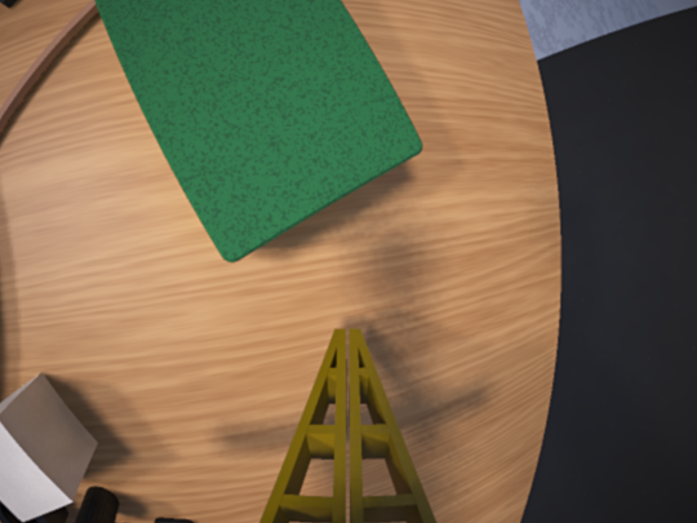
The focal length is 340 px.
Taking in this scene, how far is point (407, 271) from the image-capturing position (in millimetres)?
147

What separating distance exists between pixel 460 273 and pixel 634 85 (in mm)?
337

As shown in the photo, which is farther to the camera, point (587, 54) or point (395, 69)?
point (587, 54)

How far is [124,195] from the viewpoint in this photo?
10.3 cm

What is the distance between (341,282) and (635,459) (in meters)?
0.486

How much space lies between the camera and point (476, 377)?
0.562 feet

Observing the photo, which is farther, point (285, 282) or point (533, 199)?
point (533, 199)

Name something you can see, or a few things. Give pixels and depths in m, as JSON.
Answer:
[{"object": "pencil", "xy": [31, 80], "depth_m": 0.077}, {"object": "cap", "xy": [96, 517], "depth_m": 0.088}, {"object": "cube", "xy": [34, 447], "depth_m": 0.069}, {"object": "sponge", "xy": [252, 83], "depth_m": 0.078}]

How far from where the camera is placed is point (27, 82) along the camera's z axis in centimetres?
7.6

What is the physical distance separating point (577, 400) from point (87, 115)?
1.921 feet

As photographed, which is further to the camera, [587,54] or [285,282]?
[587,54]

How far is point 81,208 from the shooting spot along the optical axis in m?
0.098

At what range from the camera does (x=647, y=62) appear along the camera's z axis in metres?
0.218

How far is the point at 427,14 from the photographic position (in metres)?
0.137

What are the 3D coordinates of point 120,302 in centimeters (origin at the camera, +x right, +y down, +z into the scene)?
(-8.5, 1.6, 10.7)

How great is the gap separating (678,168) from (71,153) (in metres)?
0.465

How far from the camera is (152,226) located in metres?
0.109

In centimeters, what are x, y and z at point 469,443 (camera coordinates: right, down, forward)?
(7.3, 11.1, 17.8)
